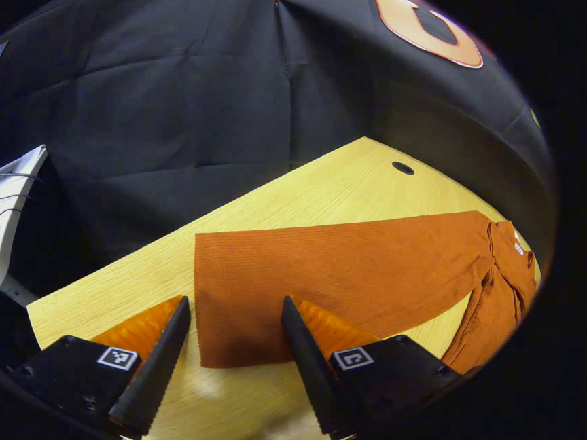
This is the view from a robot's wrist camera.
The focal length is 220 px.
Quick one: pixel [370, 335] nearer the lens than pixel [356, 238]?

yes

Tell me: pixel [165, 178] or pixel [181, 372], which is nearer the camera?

pixel [181, 372]

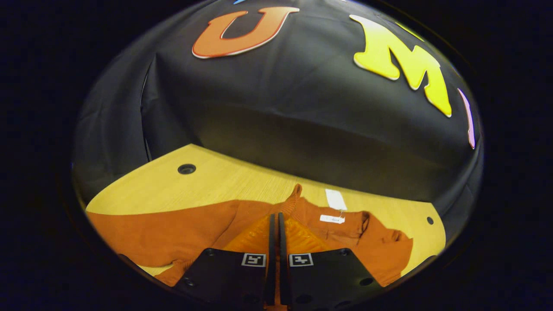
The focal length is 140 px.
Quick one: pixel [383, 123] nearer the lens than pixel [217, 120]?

yes

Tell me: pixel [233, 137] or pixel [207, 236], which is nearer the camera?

pixel [207, 236]

